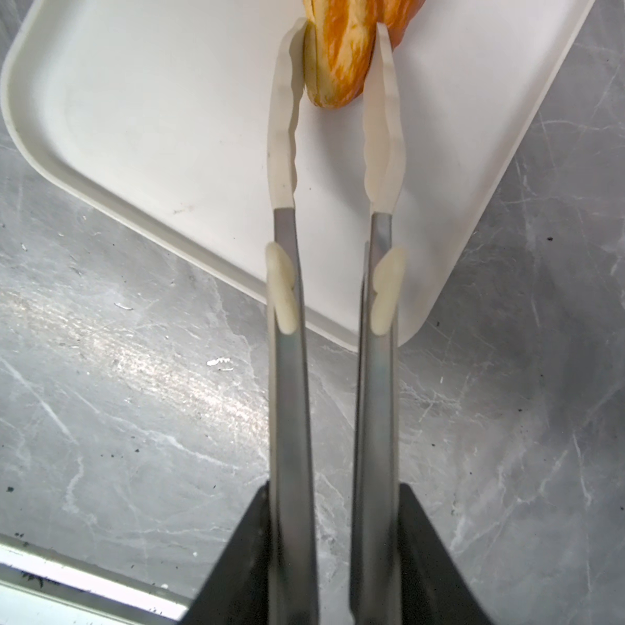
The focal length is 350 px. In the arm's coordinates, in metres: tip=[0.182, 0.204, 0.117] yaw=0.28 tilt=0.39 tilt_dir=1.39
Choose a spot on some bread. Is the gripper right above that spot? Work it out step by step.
Bread: at (342, 59)
Spot straight below the gripper: (327, 502)
Offset right in the image ≈ 0.018 m
Offset up in the image ≈ 0.133 m
Image right, in the arm's axes = (cos(yaw), sin(yaw)) = (cos(0.28), sin(0.28)) = (0.961, 0.276)
Image up, in the arm's axes = (-sin(yaw), cos(yaw)) = (-0.276, 0.961)
Move = offset right * image right + offset up * image up = 0.018 * (0.961, 0.276) + 0.133 * (-0.276, 0.961) = (-0.019, 0.133) m
New position = tip + move = (0.182, 0.204) + (-0.019, 0.133) = (0.163, 0.337) m
Length of the move = sqrt((-0.019)^2 + 0.133^2) = 0.134 m
Lined up (within 0.02 m)? 0.134 >= 0.02, so no
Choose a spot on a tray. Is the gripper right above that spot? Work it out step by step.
Tray: at (161, 136)
Spot straight below the gripper: (327, 502)
Offset right in the image ≈ -0.062 m
Offset up in the image ≈ 0.117 m
Image right, in the arm's axes = (cos(yaw), sin(yaw)) = (cos(0.28), sin(0.28)) = (0.961, 0.276)
Image up, in the arm's axes = (-sin(yaw), cos(yaw)) = (-0.276, 0.961)
Move = offset right * image right + offset up * image up = -0.062 * (0.961, 0.276) + 0.117 * (-0.276, 0.961) = (-0.092, 0.095) m
New position = tip + move = (0.182, 0.204) + (-0.092, 0.095) = (0.090, 0.299) m
Length of the move = sqrt((-0.092)^2 + 0.095^2) = 0.132 m
Lined up (within 0.02 m)? 0.132 >= 0.02, so no
